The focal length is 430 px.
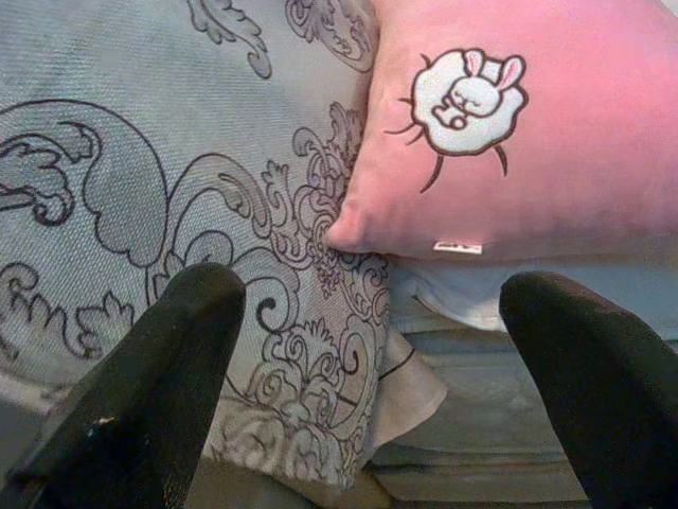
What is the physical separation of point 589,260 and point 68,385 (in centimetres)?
36.2

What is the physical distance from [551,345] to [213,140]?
0.195 meters

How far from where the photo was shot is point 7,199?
0.148m

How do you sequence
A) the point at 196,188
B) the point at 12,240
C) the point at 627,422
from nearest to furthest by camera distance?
the point at 627,422 → the point at 12,240 → the point at 196,188

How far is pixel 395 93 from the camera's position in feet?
1.041

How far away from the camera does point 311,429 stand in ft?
0.826

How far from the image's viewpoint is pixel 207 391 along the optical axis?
82 mm

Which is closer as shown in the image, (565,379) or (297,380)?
(565,379)

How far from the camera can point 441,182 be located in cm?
28.5

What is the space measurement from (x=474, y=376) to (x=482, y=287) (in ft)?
0.383

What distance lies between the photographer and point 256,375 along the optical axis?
0.725ft

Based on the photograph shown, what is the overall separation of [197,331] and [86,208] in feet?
0.405

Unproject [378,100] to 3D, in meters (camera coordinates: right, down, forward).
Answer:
(0.026, -0.118, 0.330)

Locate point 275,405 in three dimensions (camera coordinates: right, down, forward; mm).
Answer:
(-36, 80, 228)

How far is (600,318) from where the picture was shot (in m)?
0.074

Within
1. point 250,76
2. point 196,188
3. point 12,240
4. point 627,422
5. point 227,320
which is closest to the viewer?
point 627,422

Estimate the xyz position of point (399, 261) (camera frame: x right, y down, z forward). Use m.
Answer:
(0.047, 0.006, 0.365)

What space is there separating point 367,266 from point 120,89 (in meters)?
0.206

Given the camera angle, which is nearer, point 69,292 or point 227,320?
point 227,320

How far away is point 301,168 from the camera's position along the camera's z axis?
28.8 cm

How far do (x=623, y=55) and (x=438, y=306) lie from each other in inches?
8.56

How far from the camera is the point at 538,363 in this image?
3.55 inches
